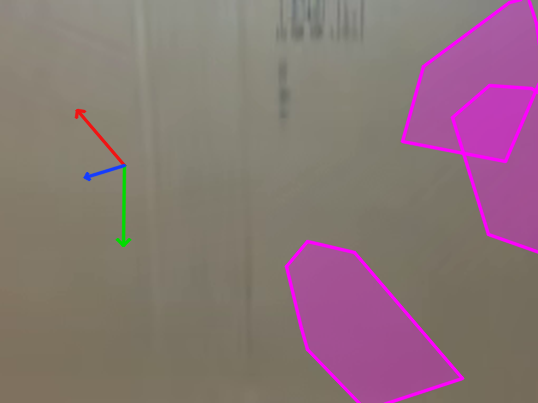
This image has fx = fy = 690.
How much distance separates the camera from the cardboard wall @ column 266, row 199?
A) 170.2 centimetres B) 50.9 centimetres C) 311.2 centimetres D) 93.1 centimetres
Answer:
D)
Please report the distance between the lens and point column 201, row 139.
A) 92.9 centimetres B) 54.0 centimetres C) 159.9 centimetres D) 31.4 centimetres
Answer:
A)
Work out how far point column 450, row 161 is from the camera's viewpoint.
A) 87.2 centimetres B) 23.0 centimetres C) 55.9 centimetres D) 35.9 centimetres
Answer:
A)
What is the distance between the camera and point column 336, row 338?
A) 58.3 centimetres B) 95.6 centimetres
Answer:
B)
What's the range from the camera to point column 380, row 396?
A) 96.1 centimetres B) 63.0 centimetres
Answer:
A)
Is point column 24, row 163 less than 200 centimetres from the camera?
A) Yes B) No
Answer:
A)
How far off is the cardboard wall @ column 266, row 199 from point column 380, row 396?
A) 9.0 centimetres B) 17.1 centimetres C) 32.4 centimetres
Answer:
C)
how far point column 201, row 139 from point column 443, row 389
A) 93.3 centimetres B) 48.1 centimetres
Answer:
B)
